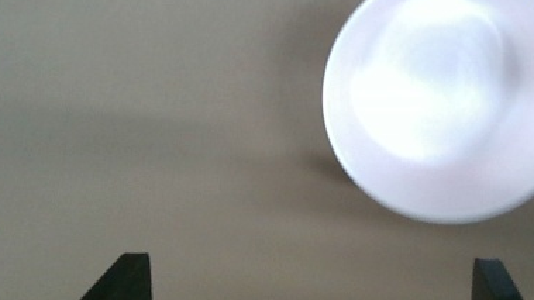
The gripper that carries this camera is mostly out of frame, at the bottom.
How far must the end effector travel sideways and vertically to aim directly at the white bowl located at <457, 80>? Roughly is fine.
Right by 3 inches / up by 2 inches
What is the forward (approach-axis) distance from the jaw tips to the white bowl located at <457, 80>? Roughly is fine.
5 inches
